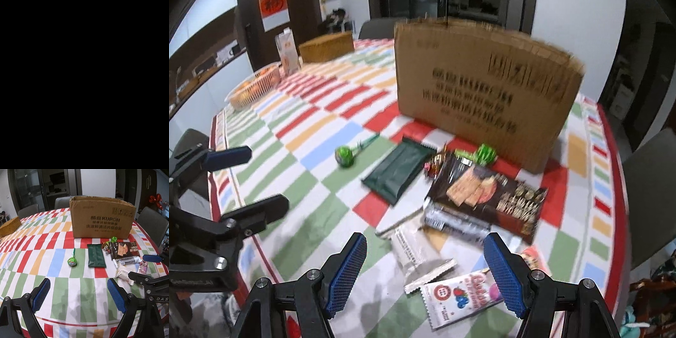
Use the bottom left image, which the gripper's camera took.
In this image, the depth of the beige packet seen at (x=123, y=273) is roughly 7.4 inches.
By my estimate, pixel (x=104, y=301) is 6.4 inches from the camera.
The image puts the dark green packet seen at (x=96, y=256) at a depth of 9.7 inches.
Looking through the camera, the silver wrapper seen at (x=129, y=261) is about 8.8 inches away.
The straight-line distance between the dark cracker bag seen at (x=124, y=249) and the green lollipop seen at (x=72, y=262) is 6.8 inches.
